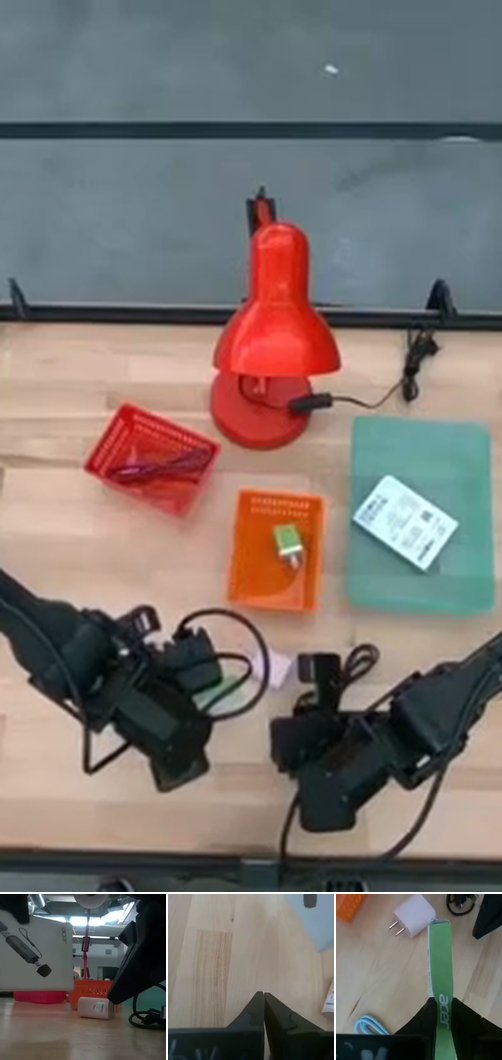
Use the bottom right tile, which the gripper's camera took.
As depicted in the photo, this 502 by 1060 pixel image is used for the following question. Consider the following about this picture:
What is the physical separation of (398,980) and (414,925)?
0.076 metres

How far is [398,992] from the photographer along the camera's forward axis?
209 millimetres

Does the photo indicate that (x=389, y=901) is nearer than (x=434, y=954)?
No

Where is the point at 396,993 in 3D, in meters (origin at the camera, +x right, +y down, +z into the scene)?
(-0.032, 0.024, 0.209)

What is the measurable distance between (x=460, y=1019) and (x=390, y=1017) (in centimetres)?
15.2

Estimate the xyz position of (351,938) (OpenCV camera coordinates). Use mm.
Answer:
(-92, -52, 207)

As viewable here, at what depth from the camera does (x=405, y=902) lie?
18.9 cm

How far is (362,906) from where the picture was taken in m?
0.210

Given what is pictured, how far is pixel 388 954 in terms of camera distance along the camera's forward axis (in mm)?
210

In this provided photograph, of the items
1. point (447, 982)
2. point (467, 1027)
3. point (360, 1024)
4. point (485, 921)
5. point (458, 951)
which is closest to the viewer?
point (467, 1027)

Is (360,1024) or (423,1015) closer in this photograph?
(423,1015)

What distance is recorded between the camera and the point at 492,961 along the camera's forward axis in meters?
0.224

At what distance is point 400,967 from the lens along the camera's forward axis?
8.31 inches

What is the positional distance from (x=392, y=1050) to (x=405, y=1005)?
176 mm

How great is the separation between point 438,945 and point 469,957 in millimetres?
136

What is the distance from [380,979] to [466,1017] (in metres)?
0.156

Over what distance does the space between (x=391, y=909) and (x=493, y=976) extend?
180 mm

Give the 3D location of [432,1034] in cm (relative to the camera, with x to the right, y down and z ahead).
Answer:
(0.6, 2.4, 6.1)

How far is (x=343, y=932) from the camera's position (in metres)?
0.206

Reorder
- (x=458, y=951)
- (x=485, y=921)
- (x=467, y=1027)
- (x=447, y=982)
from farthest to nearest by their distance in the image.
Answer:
(x=458, y=951)
(x=485, y=921)
(x=447, y=982)
(x=467, y=1027)

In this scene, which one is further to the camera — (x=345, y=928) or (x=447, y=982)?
(x=345, y=928)

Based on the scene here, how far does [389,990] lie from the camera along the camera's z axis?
208 millimetres

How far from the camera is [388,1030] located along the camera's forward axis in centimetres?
20.6
